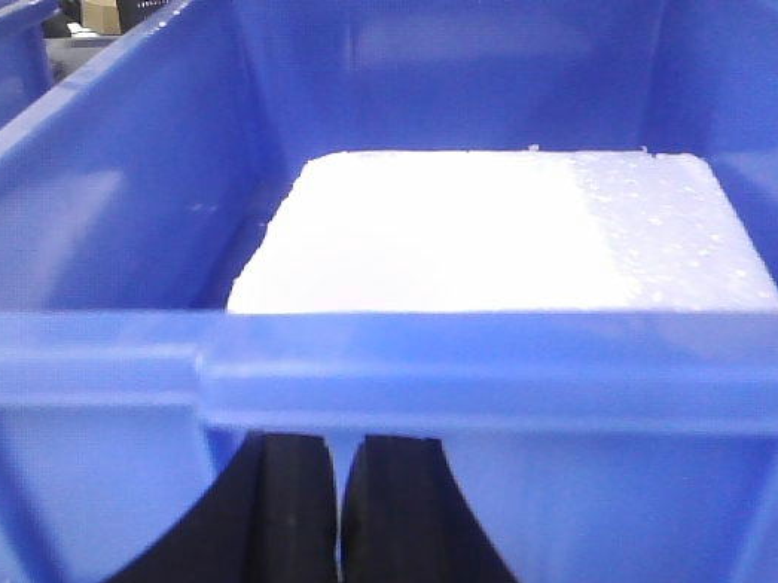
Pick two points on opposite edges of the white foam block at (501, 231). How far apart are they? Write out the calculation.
Actual span ≈ 24.2 cm
Edges: (266, 233), (745, 229)
Span in the image = √((745 - 266)² + (233 - 229)²) = 479 px
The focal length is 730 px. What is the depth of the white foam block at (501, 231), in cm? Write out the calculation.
Depth = focal length × actual span / span in the image = 730 × 24.2 / 479 = 36.9 cm
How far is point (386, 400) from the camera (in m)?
0.153
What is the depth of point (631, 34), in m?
0.527
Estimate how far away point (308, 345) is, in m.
0.159
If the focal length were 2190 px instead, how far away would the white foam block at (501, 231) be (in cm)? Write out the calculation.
Depth = focal length × actual span / span in the image = 2190 × 24.2 / 479 = 110.6 cm
